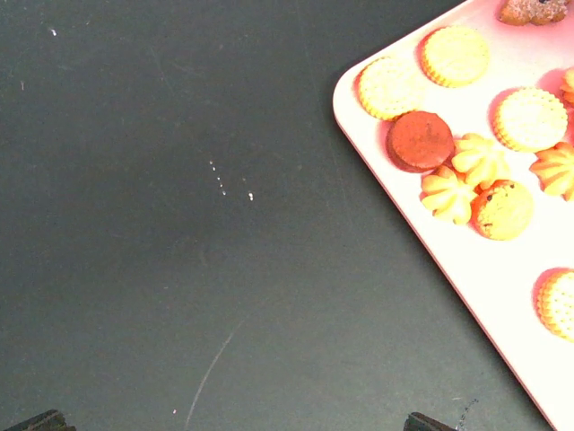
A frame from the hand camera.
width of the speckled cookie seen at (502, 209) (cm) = 4
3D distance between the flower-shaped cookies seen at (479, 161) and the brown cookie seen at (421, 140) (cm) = 4
